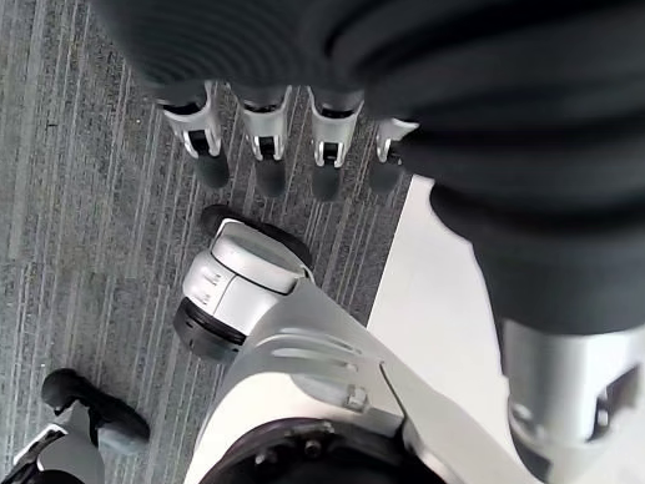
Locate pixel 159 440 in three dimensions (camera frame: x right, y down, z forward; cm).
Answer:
(-29.6, 36.2, 69.1)

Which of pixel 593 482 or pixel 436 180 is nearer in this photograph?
pixel 436 180

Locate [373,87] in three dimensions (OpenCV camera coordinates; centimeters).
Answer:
(0.8, -2.5, 6.6)

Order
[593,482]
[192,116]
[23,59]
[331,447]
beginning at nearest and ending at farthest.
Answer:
[331,447] → [192,116] → [593,482] → [23,59]

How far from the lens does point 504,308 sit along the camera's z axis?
0.245 ft

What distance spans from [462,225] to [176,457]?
2.639ft

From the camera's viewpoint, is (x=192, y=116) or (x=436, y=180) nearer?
(x=436, y=180)

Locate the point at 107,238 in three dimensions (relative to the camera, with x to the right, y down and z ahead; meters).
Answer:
(-0.331, -0.003, 0.619)

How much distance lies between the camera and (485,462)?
0.283 ft

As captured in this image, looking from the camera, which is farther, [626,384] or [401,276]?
[401,276]

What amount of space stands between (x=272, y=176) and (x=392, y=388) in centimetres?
15.3

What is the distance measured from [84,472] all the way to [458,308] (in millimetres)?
510

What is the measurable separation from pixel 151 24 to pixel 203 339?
0.268 metres

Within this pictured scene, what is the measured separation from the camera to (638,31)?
41 millimetres

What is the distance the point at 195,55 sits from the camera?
77 mm

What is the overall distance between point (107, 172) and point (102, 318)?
232 mm

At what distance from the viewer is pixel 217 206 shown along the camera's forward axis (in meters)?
0.636

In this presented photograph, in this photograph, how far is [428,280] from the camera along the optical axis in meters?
0.615

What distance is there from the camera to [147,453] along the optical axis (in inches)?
27.17

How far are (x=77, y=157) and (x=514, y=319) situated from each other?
663mm

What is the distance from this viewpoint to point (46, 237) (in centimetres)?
60.3

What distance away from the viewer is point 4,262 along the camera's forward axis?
59.8 centimetres

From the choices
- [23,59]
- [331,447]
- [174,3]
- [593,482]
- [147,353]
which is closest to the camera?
[174,3]
